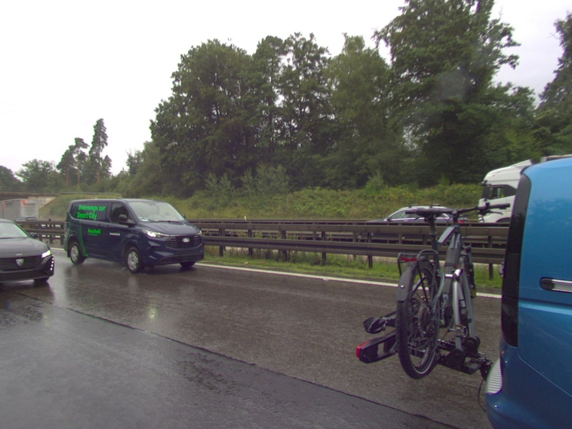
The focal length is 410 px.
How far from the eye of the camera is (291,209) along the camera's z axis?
44.2 meters

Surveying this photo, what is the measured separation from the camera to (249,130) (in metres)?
56.3

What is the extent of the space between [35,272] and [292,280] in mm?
6577

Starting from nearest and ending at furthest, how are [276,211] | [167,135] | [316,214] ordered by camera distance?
1. [316,214]
2. [276,211]
3. [167,135]

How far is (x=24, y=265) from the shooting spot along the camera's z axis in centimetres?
804

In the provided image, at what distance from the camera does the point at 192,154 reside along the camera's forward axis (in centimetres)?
6202

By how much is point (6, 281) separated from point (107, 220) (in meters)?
3.23

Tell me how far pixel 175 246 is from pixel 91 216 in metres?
2.80

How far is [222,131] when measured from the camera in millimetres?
59117

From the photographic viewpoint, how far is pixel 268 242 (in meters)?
12.2

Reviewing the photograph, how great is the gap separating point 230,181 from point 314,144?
12.9m

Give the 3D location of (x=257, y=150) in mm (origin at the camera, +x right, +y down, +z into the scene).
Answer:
(-3990, -8762, 58469)

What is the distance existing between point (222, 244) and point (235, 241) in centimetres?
59

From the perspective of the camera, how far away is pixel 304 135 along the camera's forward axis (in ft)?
174

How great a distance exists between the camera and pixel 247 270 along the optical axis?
36.2ft

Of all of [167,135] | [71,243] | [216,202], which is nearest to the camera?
[71,243]

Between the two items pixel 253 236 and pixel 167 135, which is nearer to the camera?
pixel 253 236

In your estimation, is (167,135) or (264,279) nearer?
(264,279)

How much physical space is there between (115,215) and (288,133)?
174 feet

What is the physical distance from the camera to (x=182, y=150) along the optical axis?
62.3 metres

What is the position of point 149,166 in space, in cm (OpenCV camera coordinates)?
(-2530, -879, 7495)

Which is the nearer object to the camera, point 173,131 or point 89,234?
point 89,234

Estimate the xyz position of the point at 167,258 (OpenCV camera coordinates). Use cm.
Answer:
(-314, 113, 1077)
